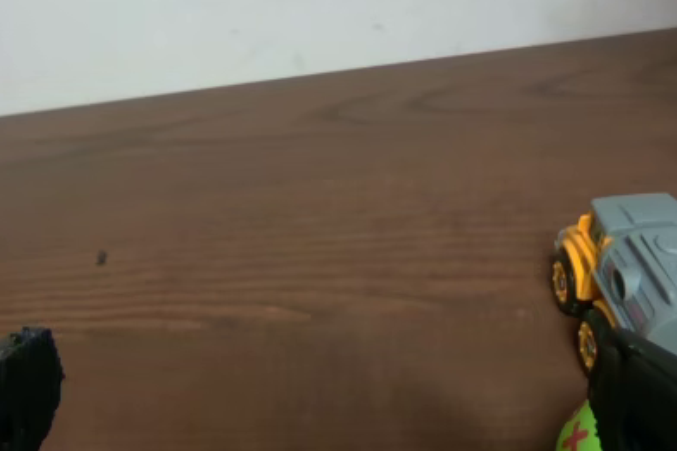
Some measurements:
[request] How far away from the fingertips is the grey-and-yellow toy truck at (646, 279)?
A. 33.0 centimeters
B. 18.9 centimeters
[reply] B.
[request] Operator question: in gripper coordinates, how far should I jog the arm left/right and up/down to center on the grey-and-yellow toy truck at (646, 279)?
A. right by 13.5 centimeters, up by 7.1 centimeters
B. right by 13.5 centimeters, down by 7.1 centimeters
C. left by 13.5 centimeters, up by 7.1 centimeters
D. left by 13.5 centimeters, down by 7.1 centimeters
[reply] B.
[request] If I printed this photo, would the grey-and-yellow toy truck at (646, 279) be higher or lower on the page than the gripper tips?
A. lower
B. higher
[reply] B.
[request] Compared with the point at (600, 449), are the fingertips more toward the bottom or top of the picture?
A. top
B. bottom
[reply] A.
